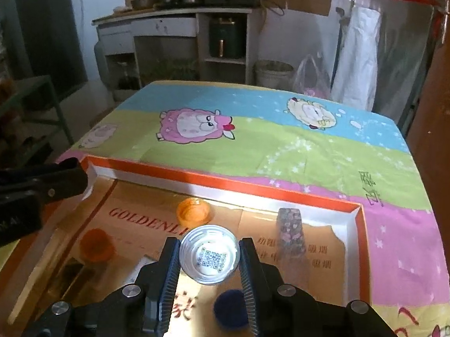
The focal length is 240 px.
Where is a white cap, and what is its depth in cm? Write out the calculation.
Location: (210, 258)
Endpoints: (209, 224), (209, 285)
Size in pixels = 285 - 224 = 61 px
Physical size ~ 3.1 cm
Distance from the camera = focal length * physical size / size in pixels = 240 * 3.1 / 61 = 12.2 cm
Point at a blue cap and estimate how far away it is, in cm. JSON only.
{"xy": [230, 307], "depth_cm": 15.2}
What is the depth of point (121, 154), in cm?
31.4
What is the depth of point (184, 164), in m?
0.29
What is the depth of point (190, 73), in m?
1.64
